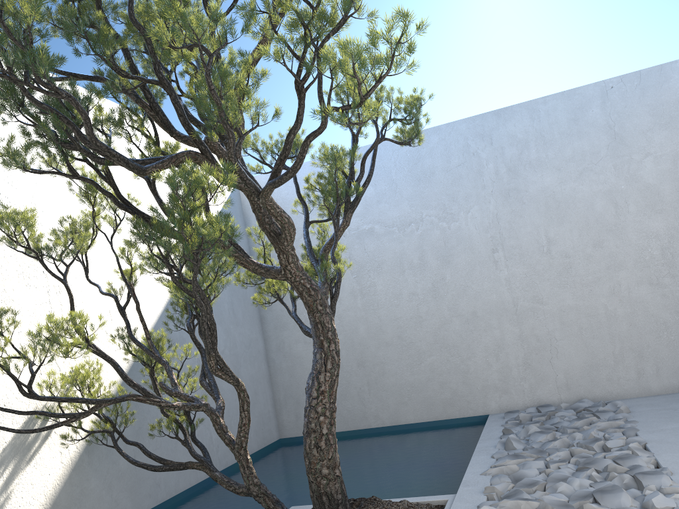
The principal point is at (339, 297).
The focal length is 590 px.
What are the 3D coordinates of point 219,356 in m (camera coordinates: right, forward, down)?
(-0.54, 2.66, 0.27)

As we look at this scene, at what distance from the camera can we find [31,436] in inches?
128

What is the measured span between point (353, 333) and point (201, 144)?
3579 mm

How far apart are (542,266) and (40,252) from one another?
4095mm

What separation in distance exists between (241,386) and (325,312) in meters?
0.54

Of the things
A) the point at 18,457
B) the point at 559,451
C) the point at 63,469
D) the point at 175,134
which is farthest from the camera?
the point at 559,451

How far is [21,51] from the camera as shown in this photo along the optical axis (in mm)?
1948

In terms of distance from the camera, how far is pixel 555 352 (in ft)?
17.2

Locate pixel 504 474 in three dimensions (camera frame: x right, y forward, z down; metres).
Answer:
(0.94, 3.34, 1.01)

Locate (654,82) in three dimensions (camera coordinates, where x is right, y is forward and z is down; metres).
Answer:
(2.68, 4.98, -1.82)

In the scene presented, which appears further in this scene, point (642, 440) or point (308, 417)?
point (642, 440)

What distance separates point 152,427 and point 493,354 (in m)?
3.22

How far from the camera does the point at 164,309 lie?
461 centimetres

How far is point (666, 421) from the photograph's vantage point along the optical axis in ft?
13.2

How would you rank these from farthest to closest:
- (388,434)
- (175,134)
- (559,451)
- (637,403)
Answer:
(388,434), (637,403), (559,451), (175,134)

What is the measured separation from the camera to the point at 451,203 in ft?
18.1

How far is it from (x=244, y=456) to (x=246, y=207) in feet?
12.3

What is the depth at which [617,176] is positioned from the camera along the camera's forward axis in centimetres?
507

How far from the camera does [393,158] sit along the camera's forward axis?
225 inches

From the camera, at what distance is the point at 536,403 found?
5275 millimetres

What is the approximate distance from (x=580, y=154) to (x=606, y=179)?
1.03 ft

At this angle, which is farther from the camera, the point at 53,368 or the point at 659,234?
the point at 659,234
